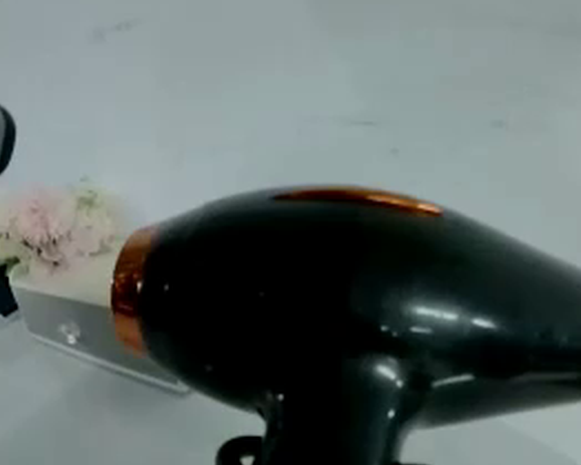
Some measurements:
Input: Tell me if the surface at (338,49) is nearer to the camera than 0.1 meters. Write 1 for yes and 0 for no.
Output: 0
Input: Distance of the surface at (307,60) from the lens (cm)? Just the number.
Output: 28.6
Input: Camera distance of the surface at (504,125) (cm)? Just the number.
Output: 24.6
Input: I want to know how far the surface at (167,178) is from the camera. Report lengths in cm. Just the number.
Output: 36.1
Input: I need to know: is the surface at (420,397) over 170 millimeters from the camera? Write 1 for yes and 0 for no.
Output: 0
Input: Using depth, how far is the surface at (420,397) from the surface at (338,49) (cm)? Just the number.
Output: 28.0
